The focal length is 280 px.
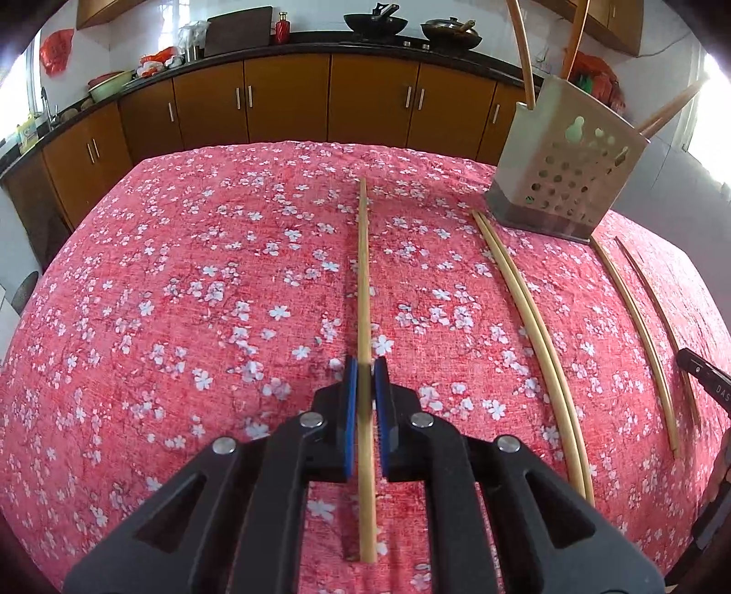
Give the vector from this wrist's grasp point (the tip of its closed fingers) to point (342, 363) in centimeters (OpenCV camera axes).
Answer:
(-1.0, -0.4, 0.0)

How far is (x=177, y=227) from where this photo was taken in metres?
0.183

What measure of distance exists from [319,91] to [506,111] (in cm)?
87.9

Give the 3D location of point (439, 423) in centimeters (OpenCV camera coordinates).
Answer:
(2.2, 3.7, 7.5)

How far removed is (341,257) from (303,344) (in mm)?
65

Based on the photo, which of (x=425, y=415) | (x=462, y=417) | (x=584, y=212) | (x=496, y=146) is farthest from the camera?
(x=496, y=146)

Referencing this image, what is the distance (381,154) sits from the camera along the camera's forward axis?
0.279 m

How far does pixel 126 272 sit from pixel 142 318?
5.4 cm

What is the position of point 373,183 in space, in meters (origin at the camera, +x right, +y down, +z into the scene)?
(0.008, -0.103, 0.237)

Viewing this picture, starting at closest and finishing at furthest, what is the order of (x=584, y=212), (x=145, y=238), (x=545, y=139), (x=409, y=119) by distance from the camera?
(x=545, y=139) → (x=145, y=238) → (x=584, y=212) → (x=409, y=119)

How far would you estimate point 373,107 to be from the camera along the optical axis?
1.029m

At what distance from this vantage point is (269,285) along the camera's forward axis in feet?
0.510

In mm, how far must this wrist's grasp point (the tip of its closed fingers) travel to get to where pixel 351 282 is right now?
55

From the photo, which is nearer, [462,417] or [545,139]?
[462,417]

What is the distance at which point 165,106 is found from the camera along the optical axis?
848 mm

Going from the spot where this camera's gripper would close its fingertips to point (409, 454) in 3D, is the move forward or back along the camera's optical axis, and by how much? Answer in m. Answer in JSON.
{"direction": "back", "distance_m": 0.061}

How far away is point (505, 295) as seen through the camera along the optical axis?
0.553ft

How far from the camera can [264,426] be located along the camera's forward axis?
0.351ft

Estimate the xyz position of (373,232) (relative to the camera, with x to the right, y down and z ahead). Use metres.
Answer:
(0.007, -0.046, 0.193)

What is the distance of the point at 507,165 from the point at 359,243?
0.153 m

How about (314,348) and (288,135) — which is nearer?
(314,348)

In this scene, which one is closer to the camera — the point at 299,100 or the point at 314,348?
the point at 314,348

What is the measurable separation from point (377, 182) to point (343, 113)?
1.081 metres

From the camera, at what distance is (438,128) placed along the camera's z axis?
1.110 m

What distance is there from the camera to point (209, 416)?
0.105 meters

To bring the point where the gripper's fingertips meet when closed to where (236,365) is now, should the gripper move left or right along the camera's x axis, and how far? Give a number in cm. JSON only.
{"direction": "left", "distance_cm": 6.1}

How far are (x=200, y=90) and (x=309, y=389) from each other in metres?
1.408
